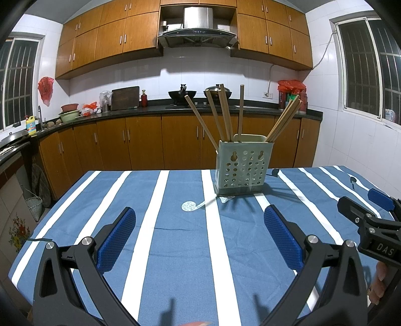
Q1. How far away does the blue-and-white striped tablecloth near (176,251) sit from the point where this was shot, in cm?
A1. roughly 23.1 cm

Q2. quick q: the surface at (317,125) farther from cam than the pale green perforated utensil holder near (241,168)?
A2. yes

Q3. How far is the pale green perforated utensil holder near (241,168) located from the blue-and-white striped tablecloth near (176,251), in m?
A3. roughly 0.232 m

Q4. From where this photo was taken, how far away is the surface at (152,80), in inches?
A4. roughly 69.1 in

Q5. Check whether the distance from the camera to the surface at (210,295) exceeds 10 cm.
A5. yes

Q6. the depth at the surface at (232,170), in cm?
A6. roughly 35.6 cm

